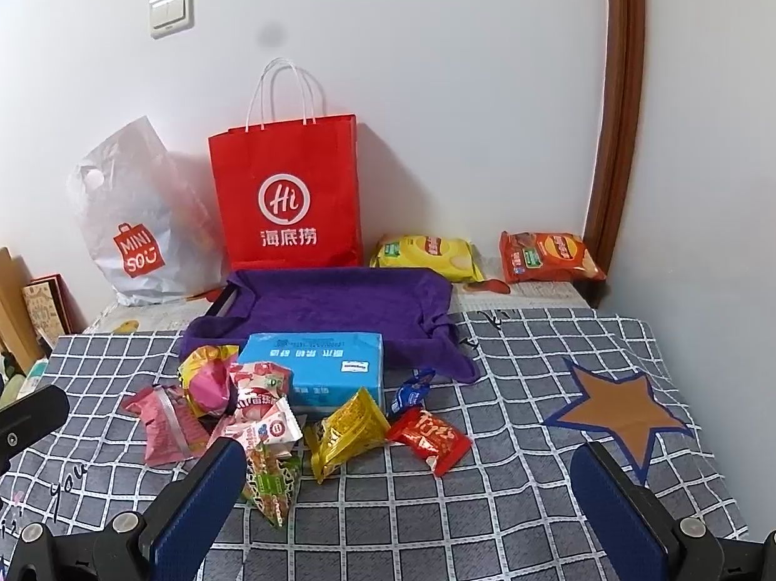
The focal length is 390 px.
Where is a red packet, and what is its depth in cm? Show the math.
Location: (439, 443)
Edges: (401, 417), (457, 461)
Span in the image = √((457 − 401)² + (461 − 417)²) = 71 px
Physical span ≈ 6.9 cm
Depth = focal length × physical span ÷ span in the image = 390 × 6.9 ÷ 71 = 37.9 cm
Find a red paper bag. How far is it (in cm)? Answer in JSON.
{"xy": [287, 178], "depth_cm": 53.2}
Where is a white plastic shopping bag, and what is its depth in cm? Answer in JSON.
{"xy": [151, 235], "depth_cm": 51.4}
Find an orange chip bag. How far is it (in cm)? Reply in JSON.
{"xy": [530, 257], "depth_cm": 66.1}
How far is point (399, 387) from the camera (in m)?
0.403
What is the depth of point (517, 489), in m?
0.312
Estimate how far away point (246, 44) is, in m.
0.467
